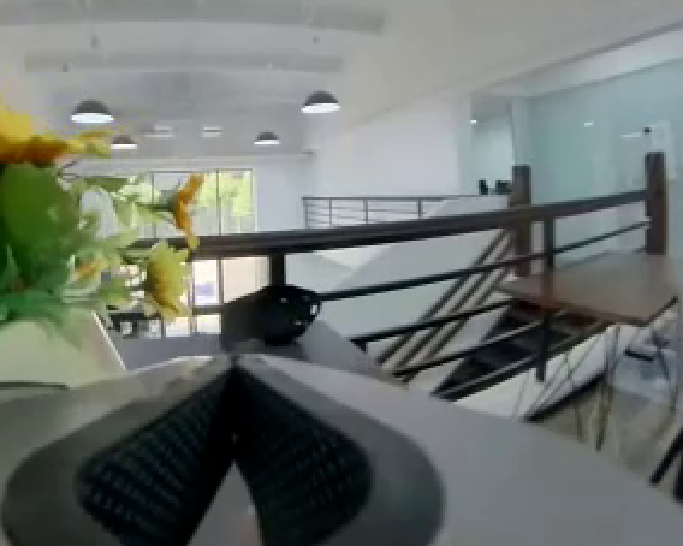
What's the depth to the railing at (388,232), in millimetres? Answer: 1278
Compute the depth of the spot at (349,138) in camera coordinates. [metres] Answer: 6.063
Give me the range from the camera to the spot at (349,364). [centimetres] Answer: 84.3
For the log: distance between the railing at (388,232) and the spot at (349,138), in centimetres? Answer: 524.7
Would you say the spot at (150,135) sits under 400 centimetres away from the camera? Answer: no
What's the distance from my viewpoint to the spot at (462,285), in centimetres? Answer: 332.3
